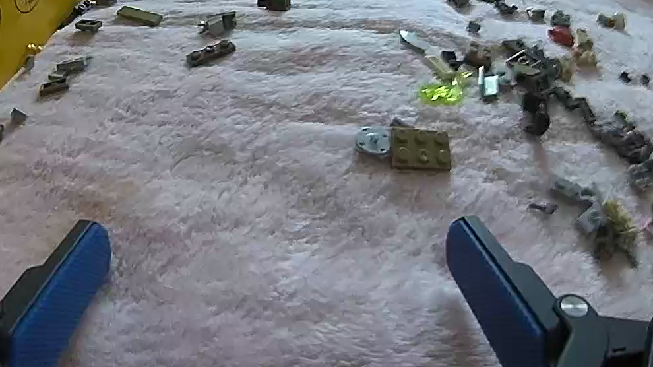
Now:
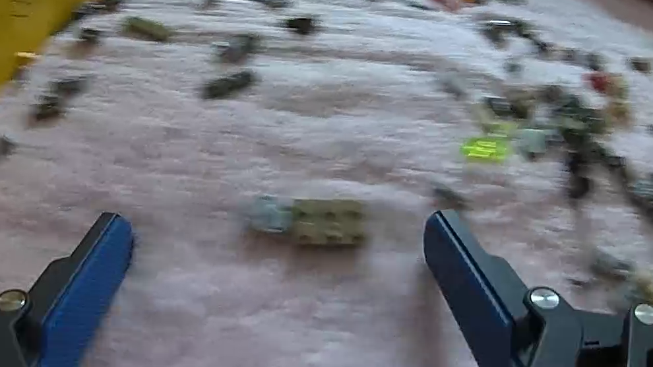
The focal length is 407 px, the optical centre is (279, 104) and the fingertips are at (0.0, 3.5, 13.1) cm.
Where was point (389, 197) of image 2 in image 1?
[349, 133]
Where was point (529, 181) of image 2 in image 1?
[484, 119]
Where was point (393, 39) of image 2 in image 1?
[358, 9]
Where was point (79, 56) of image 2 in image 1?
[78, 43]
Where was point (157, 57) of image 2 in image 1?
[147, 38]
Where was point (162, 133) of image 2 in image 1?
[151, 94]
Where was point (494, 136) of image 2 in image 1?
[449, 82]
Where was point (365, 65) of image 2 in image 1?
[330, 32]
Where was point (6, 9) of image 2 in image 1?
[11, 7]
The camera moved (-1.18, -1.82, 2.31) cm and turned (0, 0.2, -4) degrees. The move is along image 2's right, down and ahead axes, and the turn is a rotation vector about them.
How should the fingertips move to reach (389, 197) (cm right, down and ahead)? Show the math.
In image 1: (349, 133)
Lens distortion: small
Without the rotation = (349, 133) rotated by (0, -0.2, 4) degrees = (345, 138)
Parallax in y = 138 − 197 = -59 px
Pixels from centre = 138 − 104 = 34 px
Depth = (focal length × move down − pixels from centre × move ahead) ÷ parallax = (407 × (-1.82) − 34 × 2.31) ÷ (-59) = (-740.74 − 78.54) ÷ (-59) = -819.28 ÷ (-59) = 13.9 cm
Right of the camera ≈ 3.9 cm
Down from the camera ≈ 3.3 cm
Offset = (right, down, depth) − fingertips = (3.9, 3.3, 13.9) − (0.0, 3.5, 13.1) = (3.9, -0.2, 0.8) cm
Would the fingertips close on that exact spot? maybe
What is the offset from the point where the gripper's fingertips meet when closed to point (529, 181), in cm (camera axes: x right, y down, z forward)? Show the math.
In image 1: (484, 119)
Lens distortion: too large to triangulate
Estimated depth ≈ 13.8 cm
Right of the camera ≈ 10.0 cm
Down from the camera ≈ 3.1 cm
Offset = (right, down, depth) − fingertips = (10.0, 3.1, 13.8) − (0.0, 3.5, 13.1) = (10.0, -0.4, 0.7) cm
Would the fingertips close on that exact spot? no
